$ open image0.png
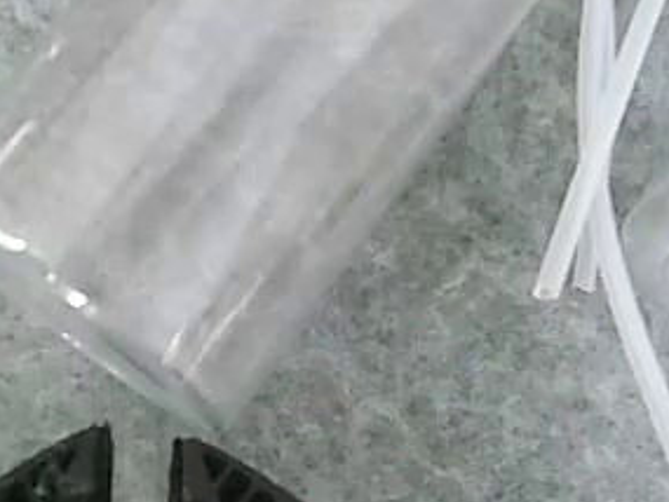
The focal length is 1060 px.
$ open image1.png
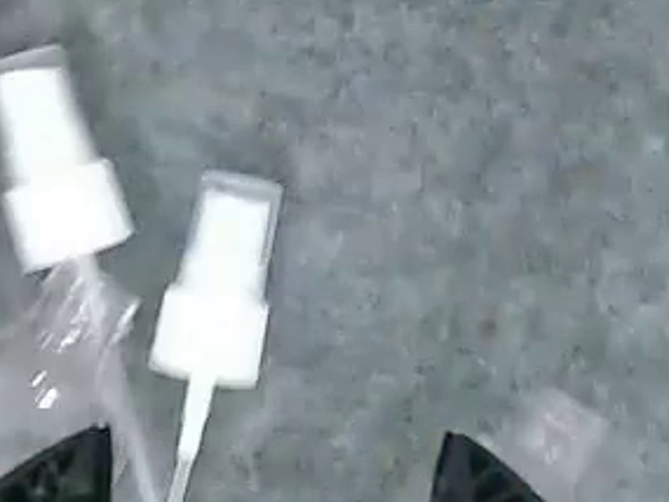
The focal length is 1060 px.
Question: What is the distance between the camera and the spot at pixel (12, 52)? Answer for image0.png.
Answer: 0.133 m

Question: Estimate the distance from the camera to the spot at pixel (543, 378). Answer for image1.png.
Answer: 0.256 m

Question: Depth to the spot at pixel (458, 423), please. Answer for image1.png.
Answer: 0.253 m

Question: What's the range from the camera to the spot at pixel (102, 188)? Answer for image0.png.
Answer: 0.134 m

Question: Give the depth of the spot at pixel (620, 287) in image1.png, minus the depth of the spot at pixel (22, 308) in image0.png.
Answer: 0.126 m

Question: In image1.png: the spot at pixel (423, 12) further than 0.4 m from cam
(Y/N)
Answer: N

